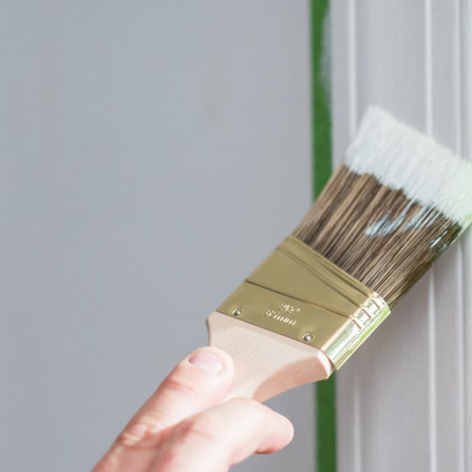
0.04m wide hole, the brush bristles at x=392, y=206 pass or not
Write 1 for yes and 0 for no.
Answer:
0
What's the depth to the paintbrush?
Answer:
0.424m
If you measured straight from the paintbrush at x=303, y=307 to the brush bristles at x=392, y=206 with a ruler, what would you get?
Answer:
0.049m
